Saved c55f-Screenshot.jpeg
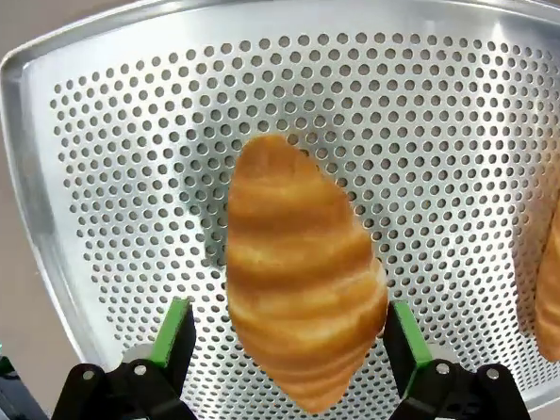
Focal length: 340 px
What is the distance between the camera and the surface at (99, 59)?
133 millimeters
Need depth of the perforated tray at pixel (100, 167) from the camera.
150 millimeters
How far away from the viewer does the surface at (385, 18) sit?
125 millimeters
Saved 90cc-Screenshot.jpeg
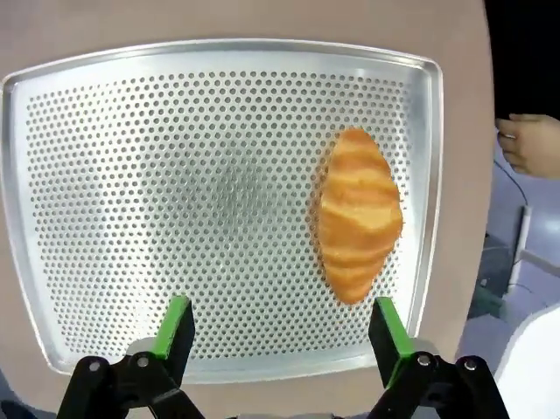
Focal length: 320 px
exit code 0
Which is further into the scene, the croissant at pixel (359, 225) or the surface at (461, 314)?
The surface at (461, 314)
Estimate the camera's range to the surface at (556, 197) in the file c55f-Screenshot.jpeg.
150 millimeters
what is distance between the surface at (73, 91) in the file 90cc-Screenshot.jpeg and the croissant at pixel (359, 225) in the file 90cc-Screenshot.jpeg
257 millimeters
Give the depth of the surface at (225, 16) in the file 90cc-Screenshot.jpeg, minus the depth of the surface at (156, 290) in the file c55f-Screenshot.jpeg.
47 millimeters
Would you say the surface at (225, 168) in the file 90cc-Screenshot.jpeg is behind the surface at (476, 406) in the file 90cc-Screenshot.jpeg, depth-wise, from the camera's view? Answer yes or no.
Yes
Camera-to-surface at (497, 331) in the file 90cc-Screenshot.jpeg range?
1454 millimeters
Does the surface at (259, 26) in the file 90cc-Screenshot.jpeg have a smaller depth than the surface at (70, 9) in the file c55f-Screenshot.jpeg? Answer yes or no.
No
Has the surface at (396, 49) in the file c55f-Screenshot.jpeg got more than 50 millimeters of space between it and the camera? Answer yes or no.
Yes
